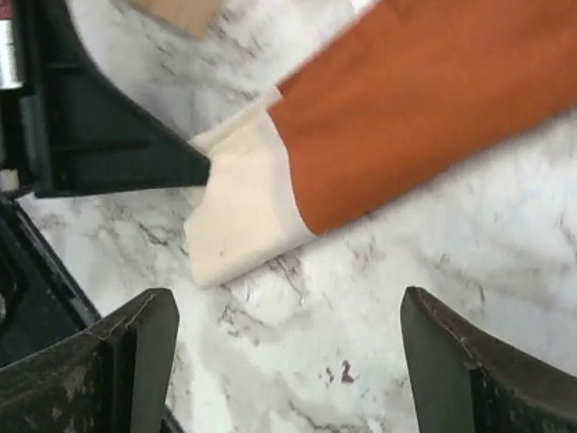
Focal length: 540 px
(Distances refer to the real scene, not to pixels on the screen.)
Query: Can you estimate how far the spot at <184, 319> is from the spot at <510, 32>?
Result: Estimated: 21.8 centimeters.
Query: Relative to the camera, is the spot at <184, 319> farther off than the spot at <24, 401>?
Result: Yep.
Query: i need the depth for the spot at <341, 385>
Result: Estimated at 24.2 centimeters.
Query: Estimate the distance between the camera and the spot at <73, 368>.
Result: I'd estimate 8.9 centimeters.
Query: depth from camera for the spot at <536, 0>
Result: I'd say 20.1 centimeters.
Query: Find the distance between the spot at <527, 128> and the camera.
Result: I'd estimate 20.8 centimeters.
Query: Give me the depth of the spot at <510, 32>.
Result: Roughly 20.5 centimeters from the viewpoint.
